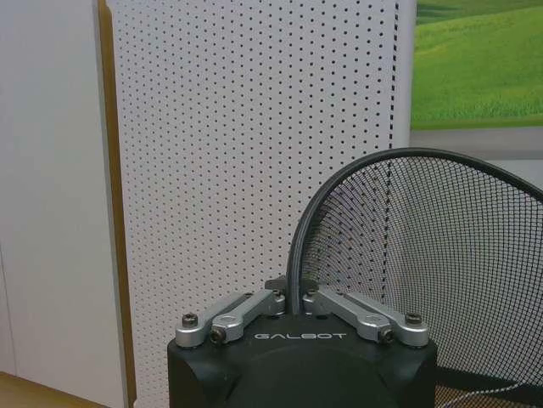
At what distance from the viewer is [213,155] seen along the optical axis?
0.60 m

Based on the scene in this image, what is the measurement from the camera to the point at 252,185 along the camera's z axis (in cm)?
57.6

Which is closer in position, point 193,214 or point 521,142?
point 193,214

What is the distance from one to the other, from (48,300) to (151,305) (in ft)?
1.13

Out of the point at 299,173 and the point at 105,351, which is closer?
the point at 299,173

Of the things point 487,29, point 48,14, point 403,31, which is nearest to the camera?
point 403,31

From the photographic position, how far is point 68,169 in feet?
2.48

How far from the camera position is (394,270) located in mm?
521

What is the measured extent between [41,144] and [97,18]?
1.038ft

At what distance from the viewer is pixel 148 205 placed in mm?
668

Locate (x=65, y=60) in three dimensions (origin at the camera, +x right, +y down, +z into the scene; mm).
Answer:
(-443, -318, 710)

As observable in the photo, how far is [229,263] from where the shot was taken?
615 millimetres

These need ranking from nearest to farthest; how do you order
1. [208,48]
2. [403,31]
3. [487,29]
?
[403,31] < [208,48] < [487,29]

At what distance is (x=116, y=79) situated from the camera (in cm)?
65.1

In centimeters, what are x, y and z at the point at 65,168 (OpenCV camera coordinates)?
(-47.3, -9.1, 75.8)

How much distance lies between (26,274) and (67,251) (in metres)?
0.18

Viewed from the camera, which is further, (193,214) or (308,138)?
(193,214)

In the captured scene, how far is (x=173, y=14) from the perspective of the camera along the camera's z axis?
589 millimetres

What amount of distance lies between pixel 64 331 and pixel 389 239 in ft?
2.72

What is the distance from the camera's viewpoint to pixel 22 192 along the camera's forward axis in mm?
821

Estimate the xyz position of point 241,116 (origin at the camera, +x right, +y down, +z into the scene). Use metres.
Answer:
(-0.052, -0.157, 0.569)

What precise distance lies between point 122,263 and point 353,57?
0.64 metres

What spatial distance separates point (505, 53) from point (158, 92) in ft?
2.81
